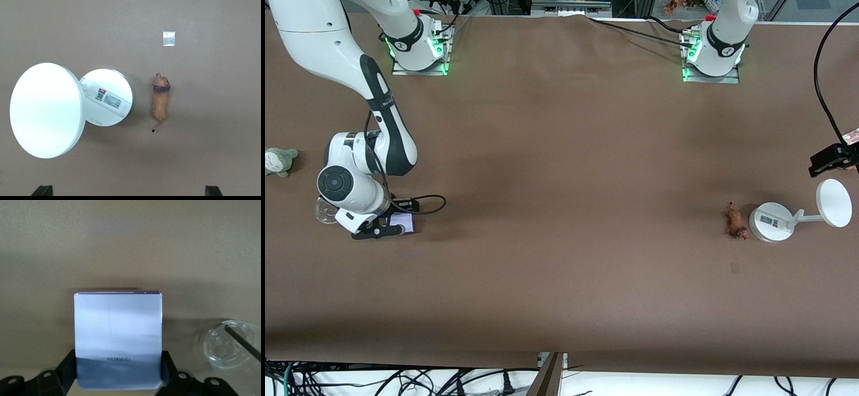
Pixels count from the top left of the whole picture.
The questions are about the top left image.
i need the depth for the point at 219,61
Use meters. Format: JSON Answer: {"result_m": 0.524}
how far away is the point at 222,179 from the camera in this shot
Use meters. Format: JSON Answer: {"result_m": 0.560}
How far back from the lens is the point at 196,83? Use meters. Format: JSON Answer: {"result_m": 0.535}
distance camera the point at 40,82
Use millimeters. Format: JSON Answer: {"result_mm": 324}
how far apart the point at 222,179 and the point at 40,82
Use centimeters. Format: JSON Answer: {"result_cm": 44.2}
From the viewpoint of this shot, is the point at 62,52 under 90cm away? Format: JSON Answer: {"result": true}
